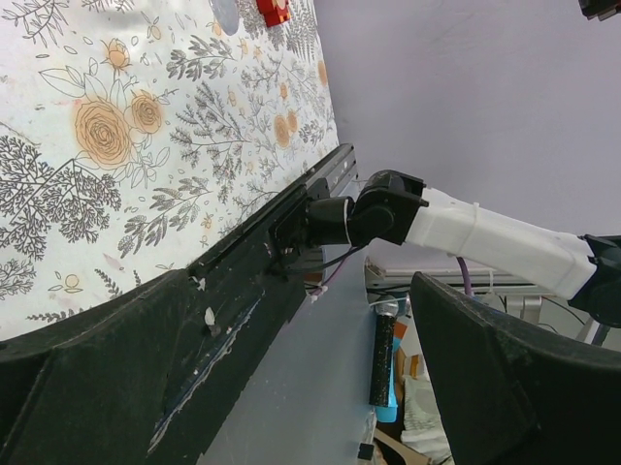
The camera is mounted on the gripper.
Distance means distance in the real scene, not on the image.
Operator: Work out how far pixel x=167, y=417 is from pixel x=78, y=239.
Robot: 139 mm.
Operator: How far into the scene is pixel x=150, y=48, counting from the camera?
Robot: 269 mm.
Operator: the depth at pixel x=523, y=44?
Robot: 569 mm.
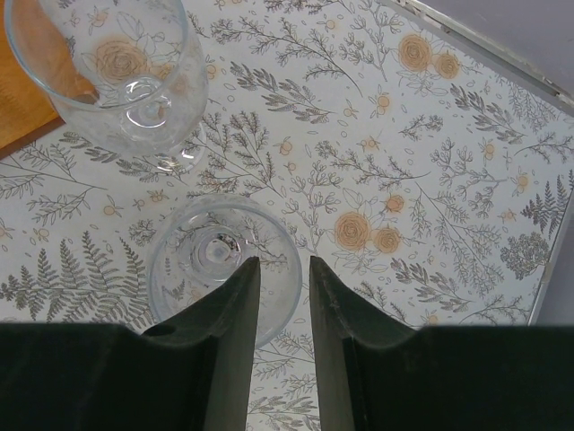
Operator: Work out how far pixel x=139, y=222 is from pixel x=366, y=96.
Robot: 255 mm.
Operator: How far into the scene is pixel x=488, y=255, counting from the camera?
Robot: 397 mm.
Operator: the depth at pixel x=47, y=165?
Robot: 300 mm.
